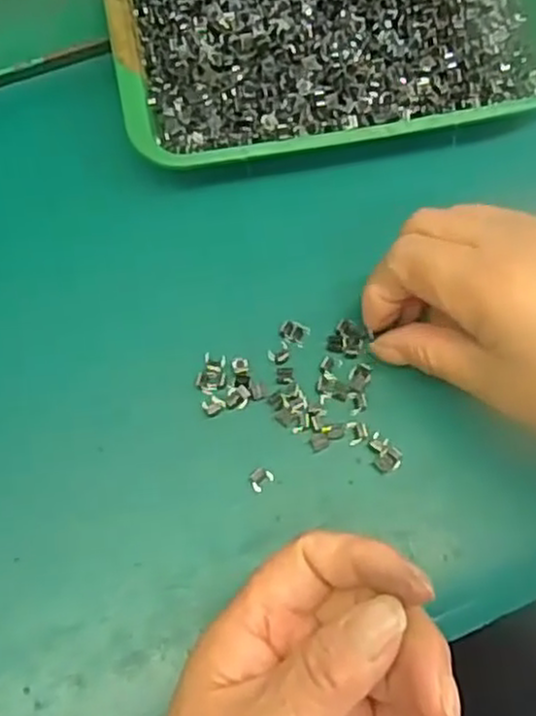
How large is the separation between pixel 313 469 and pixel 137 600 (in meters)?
0.08

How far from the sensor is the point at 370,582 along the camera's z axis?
22.5 cm

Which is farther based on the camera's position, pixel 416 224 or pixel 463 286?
pixel 416 224

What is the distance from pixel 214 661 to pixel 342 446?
0.10 meters

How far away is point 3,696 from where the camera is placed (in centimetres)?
25.8

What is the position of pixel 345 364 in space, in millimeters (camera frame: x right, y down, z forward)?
(32, 3, 304)

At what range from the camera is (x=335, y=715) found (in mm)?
209

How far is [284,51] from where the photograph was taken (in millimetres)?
325

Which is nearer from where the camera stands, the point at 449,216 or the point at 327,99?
the point at 449,216

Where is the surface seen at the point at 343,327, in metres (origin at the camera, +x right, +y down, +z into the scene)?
(0.032, -0.013, 0.308)

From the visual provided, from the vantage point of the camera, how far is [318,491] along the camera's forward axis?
289 mm

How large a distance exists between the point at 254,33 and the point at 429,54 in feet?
0.27

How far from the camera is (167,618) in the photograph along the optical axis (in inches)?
10.67

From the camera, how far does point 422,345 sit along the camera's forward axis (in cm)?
27.8

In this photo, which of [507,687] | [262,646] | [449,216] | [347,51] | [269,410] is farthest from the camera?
[507,687]

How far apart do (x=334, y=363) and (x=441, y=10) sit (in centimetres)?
17.6

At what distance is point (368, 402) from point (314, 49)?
16.2 cm

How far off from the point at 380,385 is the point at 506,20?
19.1cm

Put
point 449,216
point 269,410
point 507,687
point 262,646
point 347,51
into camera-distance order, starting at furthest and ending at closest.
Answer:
point 507,687
point 347,51
point 269,410
point 449,216
point 262,646

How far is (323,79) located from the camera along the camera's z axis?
0.33 m

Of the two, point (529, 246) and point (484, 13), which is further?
point (484, 13)

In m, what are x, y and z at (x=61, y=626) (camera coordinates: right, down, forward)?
(-0.075, 0.097, 0.269)

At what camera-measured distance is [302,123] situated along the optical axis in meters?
0.32
